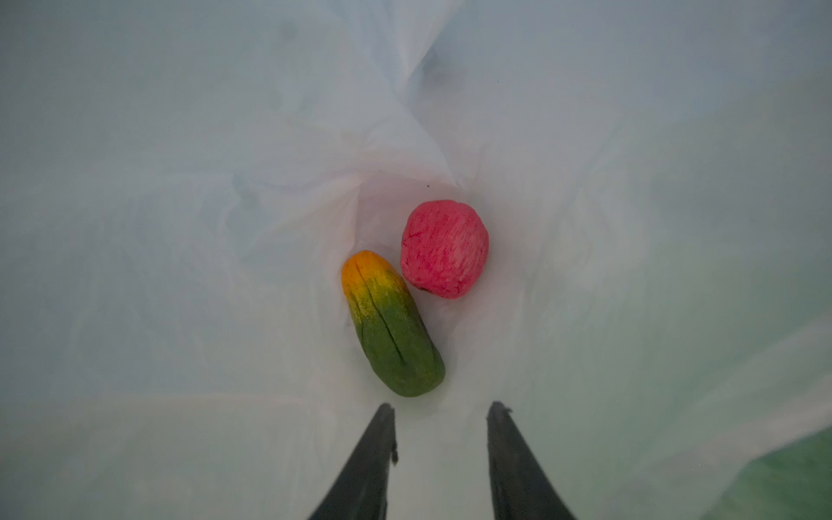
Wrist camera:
In a NumPy image array indexed as img[row, col] with row 0 at the top, is the row index of the green-orange fruit at (400,351) larger than that of the pink fruit at (446,235)?
Yes.
Cutting away the image from the top down, is the pink fruit at (446,235) gone before the green-orange fruit at (400,351)?
Yes.
